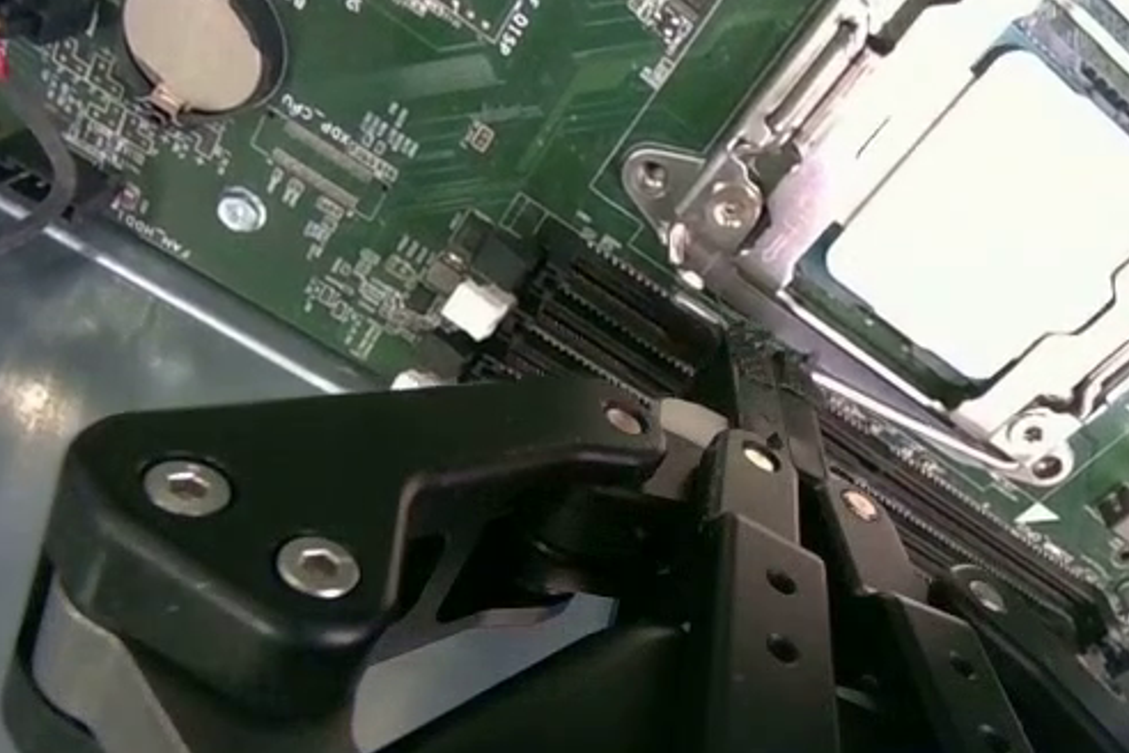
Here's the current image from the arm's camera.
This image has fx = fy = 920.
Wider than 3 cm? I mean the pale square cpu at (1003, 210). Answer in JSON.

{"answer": true}

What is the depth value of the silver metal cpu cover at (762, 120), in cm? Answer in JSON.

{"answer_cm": 13.5}

